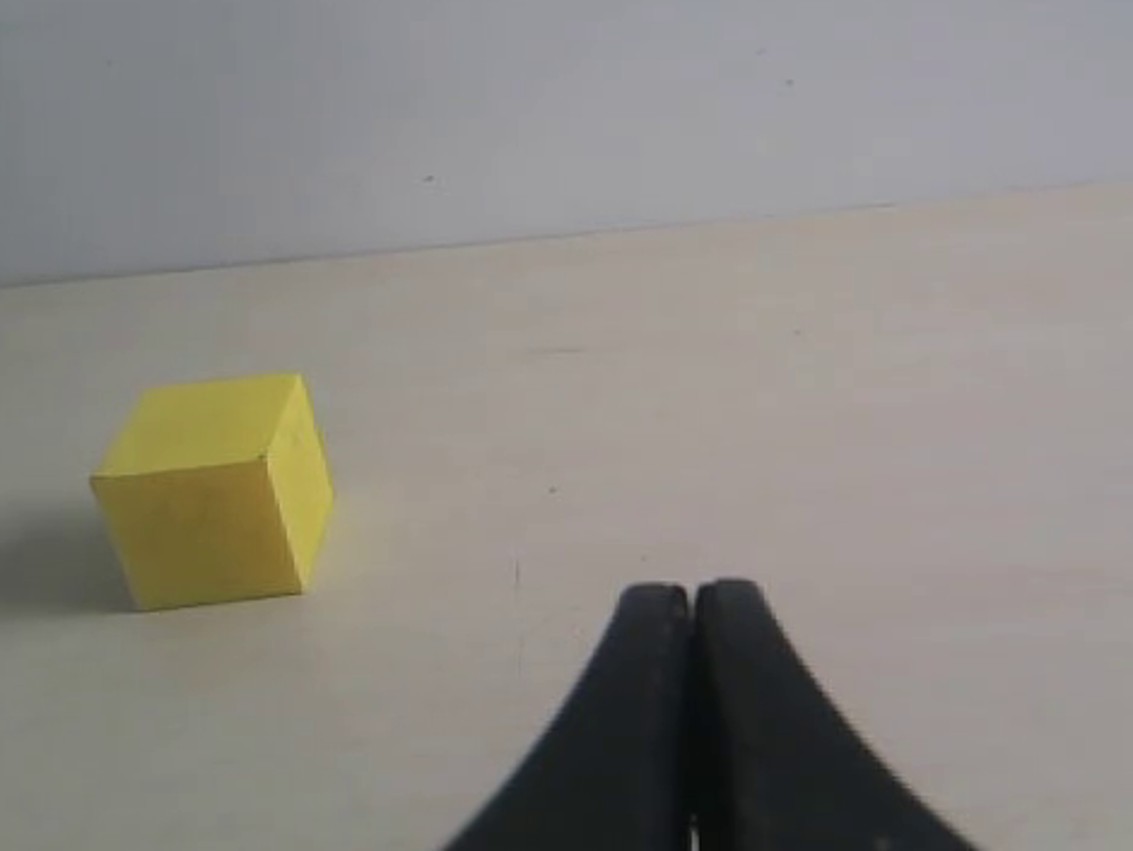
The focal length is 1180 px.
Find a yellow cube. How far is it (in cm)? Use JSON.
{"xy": [215, 488], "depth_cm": 39.3}
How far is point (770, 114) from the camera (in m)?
0.650
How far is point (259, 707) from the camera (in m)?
0.366
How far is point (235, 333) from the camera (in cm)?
60.1
